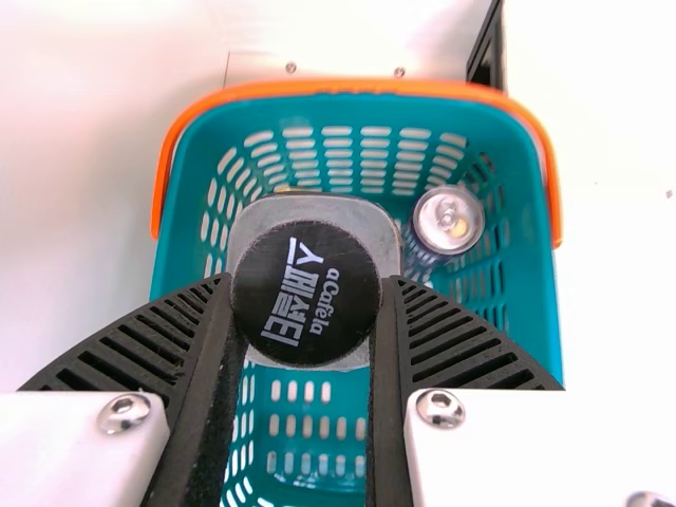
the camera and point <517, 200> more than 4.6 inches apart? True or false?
True
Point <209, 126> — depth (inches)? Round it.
Depth: 12 inches.
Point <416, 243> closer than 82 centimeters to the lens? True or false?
True
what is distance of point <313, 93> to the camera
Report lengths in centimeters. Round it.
Point <313, 93> sits about 32 centimeters away.
